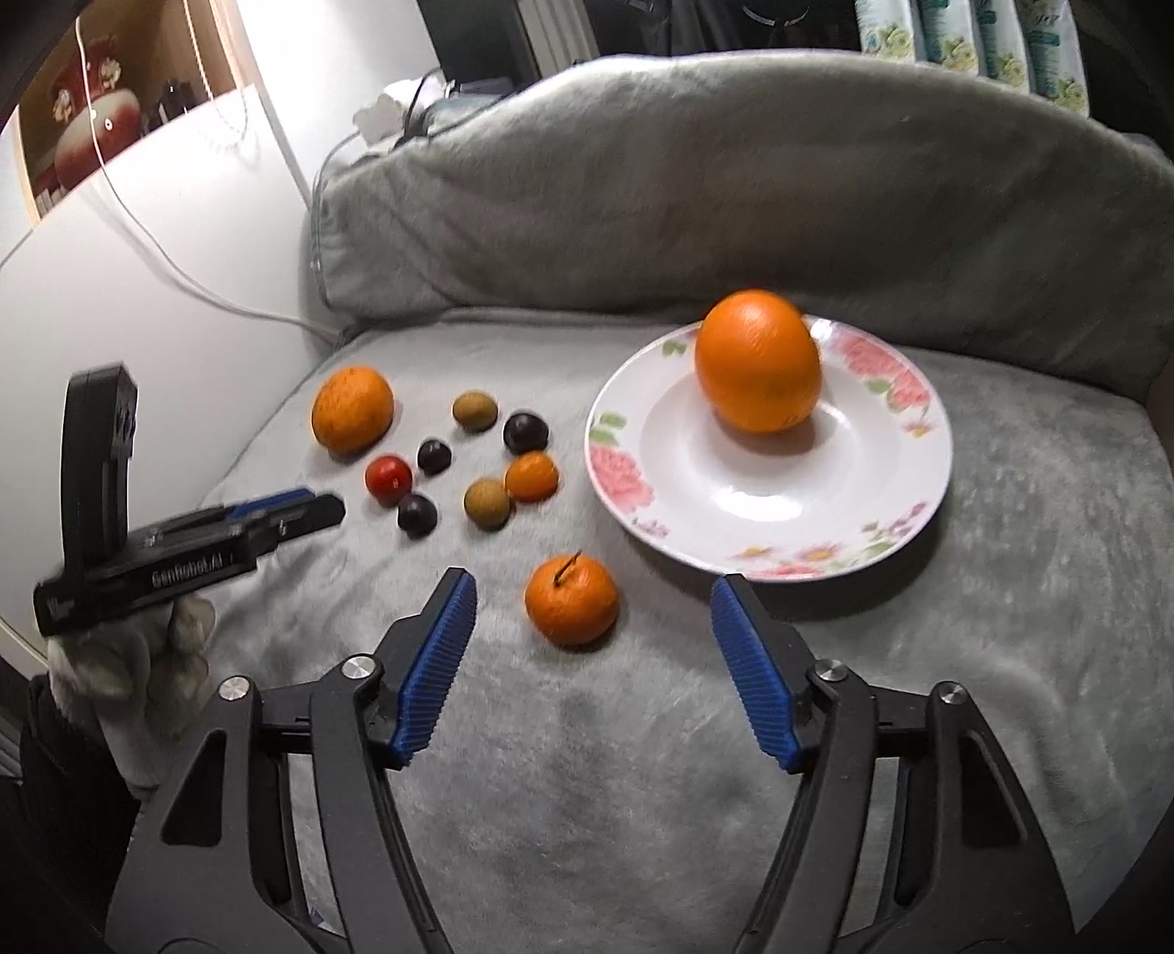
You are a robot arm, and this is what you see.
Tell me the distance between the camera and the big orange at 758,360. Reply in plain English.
It's 191 mm away.
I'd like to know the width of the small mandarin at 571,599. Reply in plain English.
Just about 37 mm.
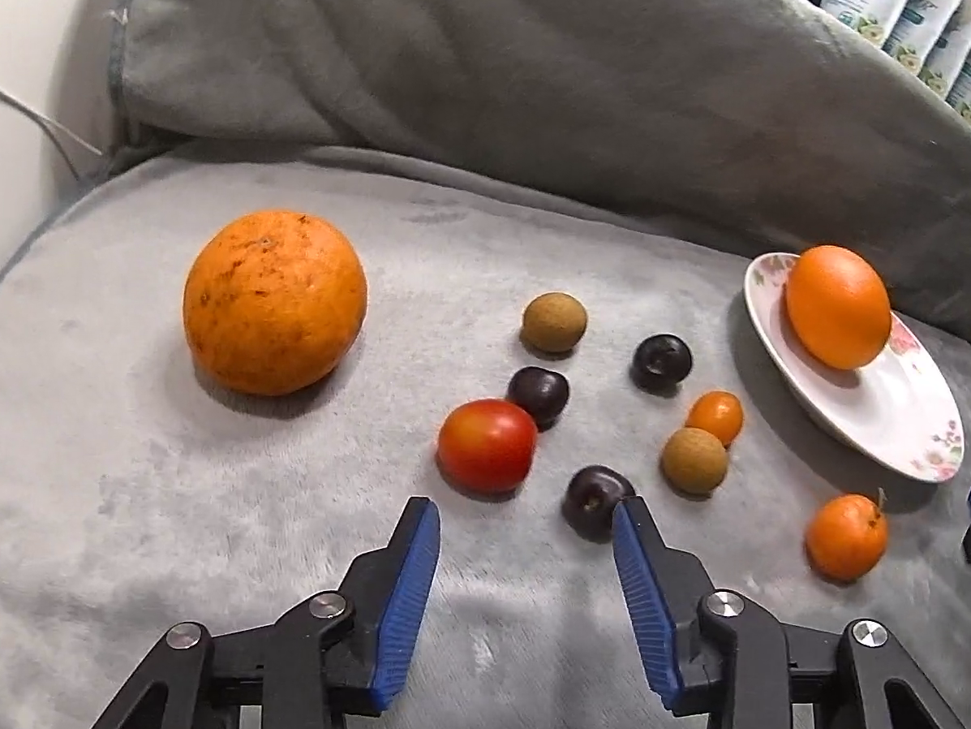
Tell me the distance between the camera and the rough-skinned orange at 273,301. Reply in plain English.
It's 145 mm away.
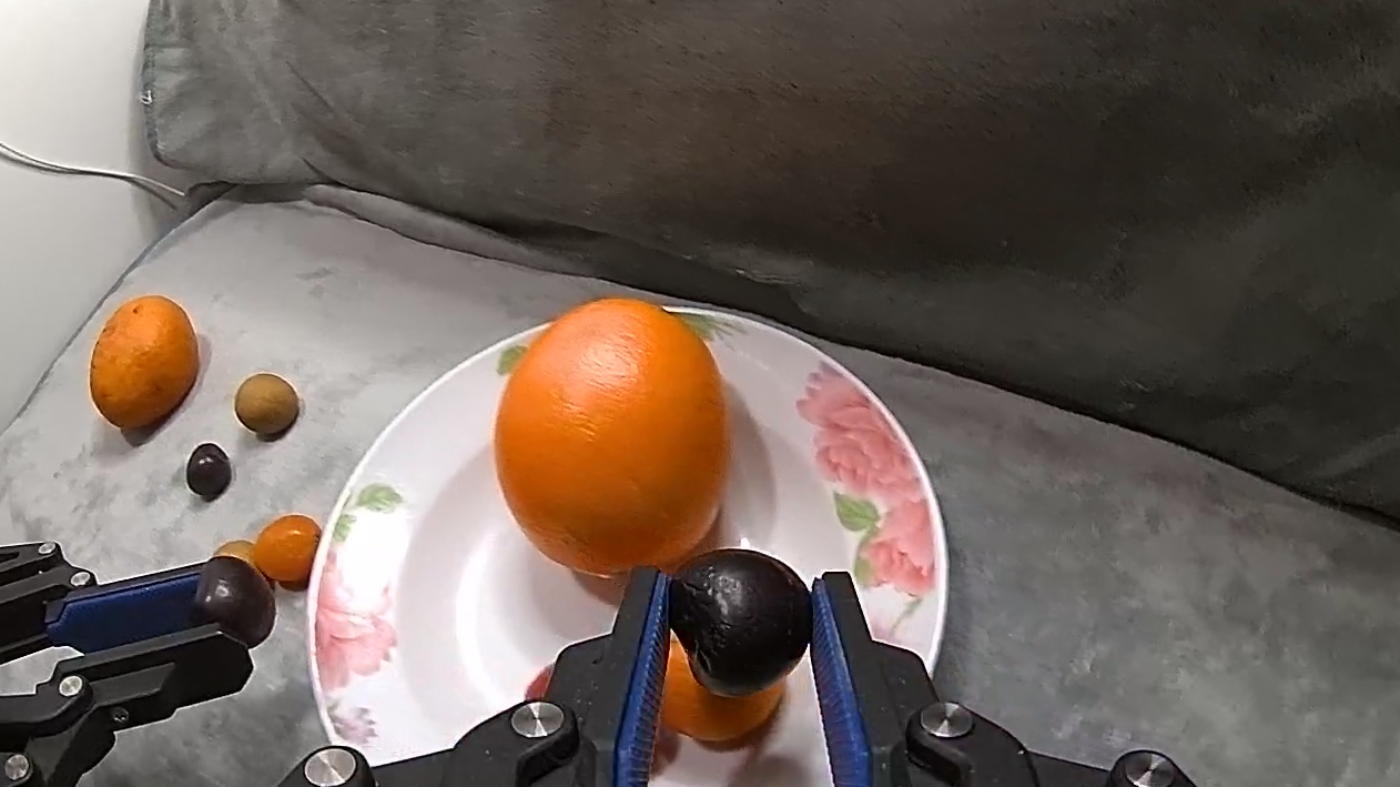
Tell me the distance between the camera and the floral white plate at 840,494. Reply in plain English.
It's 190 mm away.
